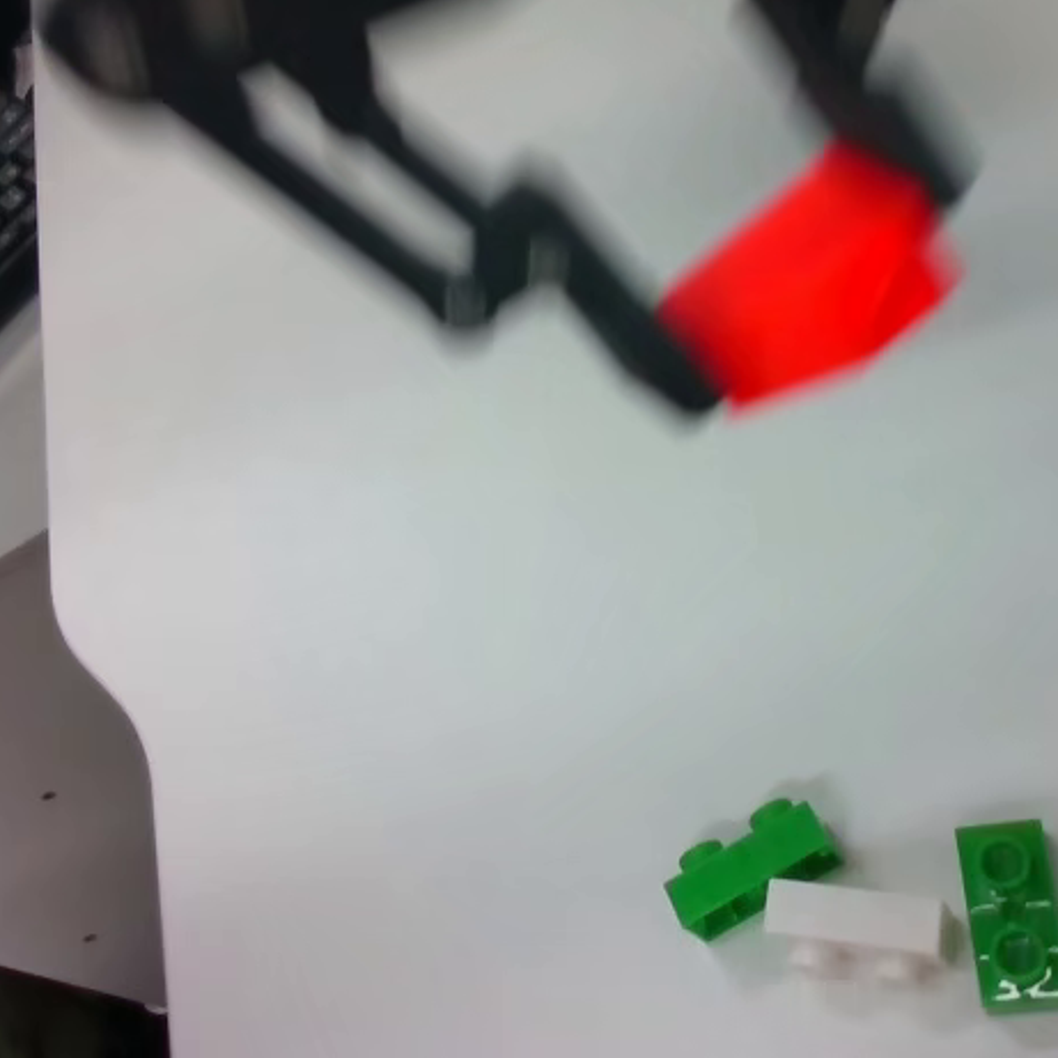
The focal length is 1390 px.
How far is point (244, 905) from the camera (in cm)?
29.7
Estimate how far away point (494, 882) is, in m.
0.282
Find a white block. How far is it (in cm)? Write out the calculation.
Position in the image: (893, 937)
Endpoints: (766, 922), (950, 945)
Size in the image = √((950 - 766)² + (945 - 922)²) = 185 px
Actual size ≈ 3.2 cm
Depth = focal length · actual size / size in the image = 1390 · 3.2 / 185 = 24.0 cm
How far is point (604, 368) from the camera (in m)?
0.330
